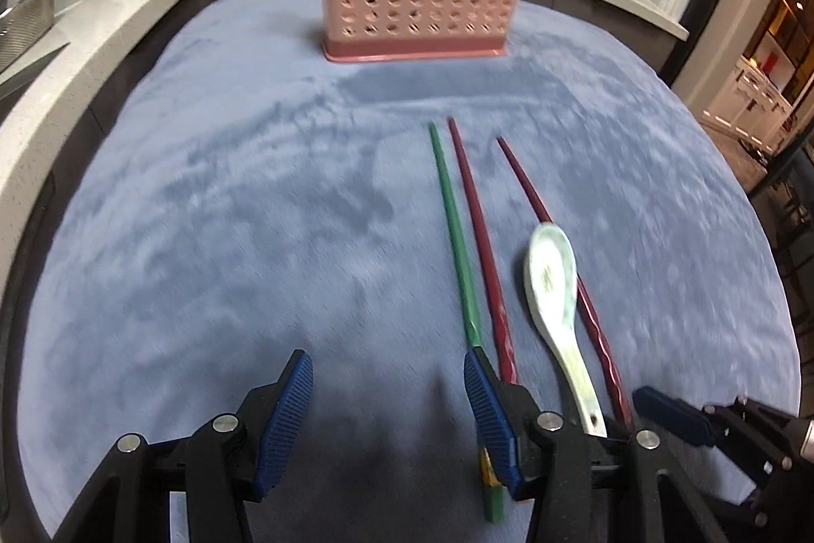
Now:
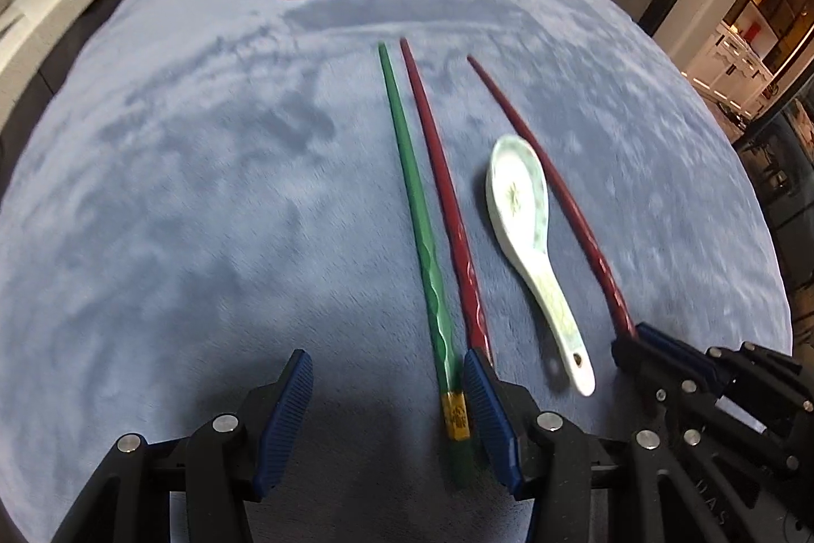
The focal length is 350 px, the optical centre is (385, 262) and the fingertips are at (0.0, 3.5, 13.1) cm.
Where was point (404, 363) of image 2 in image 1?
[450, 422]
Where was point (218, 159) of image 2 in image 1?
[287, 234]
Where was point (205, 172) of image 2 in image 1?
[276, 246]
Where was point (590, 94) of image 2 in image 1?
[618, 167]
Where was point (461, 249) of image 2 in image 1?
[501, 324]
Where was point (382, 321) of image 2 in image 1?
[434, 387]
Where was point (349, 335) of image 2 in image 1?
[406, 398]
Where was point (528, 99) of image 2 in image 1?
[561, 178]
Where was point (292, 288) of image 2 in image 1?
[359, 357]
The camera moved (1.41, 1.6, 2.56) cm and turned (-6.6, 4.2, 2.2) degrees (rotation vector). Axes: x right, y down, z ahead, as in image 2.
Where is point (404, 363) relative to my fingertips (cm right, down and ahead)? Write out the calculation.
Match in image 1: (450, 422)
Lens distortion: too large to triangulate
Depth by eye ≈ 12.9 cm
Right of the camera = (x - centre x) * depth / focal length = (404 - 385) * 12.9 / 350 = 0.7 cm
Down from the camera = (y - centre y) * depth / focal length = (363 - 262) * 12.9 / 350 = 3.7 cm
From the fingertips = (right, down, depth) - fingertips = (0.7, 3.7, 12.9) - (0.0, 3.5, 13.1) = (0.7, 0.2, -0.2) cm
Between the fingers? yes
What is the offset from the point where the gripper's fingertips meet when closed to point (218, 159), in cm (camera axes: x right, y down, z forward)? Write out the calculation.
Match in image 1: (287, 234)
Lens distortion: too large to triangulate
Depth by eye ≈ 14.9 cm
Right of the camera ≈ -8.0 cm
Down from the camera ≈ -4.9 cm
From the fingertips = (right, down, depth) - fingertips = (-8.0, -4.9, 14.9) - (0.0, 3.5, 13.1) = (-8.0, -8.4, 1.8) cm
Between the fingers? no
